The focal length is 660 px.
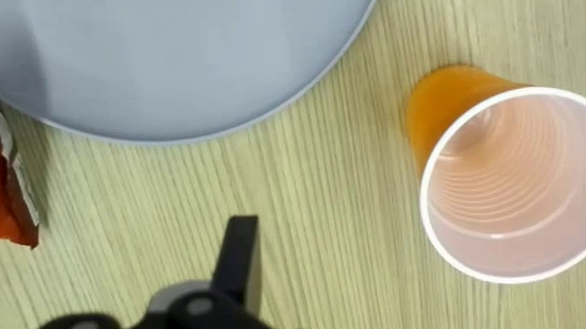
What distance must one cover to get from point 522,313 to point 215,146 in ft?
0.785

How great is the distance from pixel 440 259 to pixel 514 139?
0.099 metres

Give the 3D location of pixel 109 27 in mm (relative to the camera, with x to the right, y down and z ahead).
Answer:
(-99, -75, 362)

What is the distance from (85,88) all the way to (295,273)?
0.174 meters

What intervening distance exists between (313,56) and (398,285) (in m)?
0.167

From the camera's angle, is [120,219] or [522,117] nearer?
[522,117]

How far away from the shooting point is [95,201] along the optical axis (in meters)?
0.406

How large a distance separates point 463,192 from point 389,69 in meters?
0.083

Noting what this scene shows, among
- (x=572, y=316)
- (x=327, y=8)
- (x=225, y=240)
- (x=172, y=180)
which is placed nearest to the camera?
(x=225, y=240)

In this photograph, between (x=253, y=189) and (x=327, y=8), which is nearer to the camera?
(x=327, y=8)

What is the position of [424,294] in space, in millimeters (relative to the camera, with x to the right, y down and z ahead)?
(89, 88, 440)

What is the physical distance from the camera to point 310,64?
1.222 feet

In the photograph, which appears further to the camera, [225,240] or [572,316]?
[572,316]

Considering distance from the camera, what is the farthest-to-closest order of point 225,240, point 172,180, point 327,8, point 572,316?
1. point 572,316
2. point 172,180
3. point 327,8
4. point 225,240

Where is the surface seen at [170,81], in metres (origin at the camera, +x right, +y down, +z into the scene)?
(-0.069, -0.047, 0.373)

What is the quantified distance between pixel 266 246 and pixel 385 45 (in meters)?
0.147

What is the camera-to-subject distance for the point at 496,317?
0.449 meters

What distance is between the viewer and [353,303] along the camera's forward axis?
1.446ft

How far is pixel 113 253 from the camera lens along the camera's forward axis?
420 mm

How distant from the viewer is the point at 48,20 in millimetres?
359

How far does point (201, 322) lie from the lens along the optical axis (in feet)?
0.365

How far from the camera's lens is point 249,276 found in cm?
13.0

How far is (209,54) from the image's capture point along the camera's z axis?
36.9 cm
